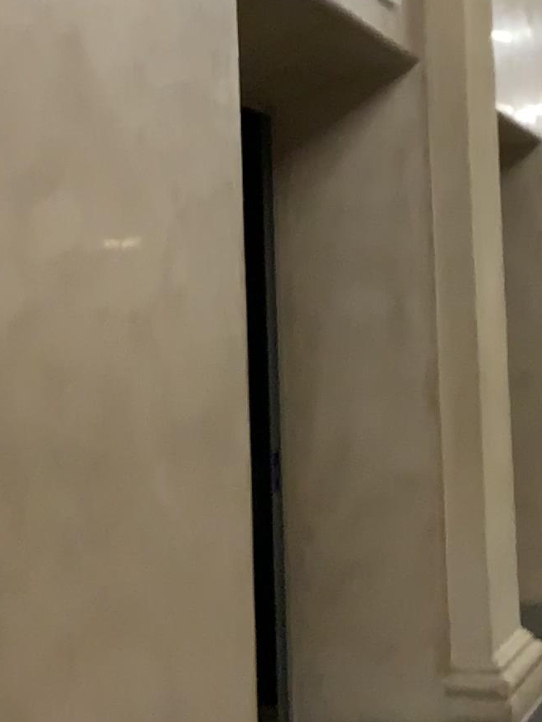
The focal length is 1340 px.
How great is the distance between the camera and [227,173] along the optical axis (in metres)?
3.77

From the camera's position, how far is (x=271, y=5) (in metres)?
4.42

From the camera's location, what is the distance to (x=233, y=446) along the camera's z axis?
3788 mm

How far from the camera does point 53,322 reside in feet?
9.65

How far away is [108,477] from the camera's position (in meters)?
3.15

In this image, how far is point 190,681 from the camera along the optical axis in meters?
3.49

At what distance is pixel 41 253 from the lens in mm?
2899

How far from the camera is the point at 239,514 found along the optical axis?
12.5 feet

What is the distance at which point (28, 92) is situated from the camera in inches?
113
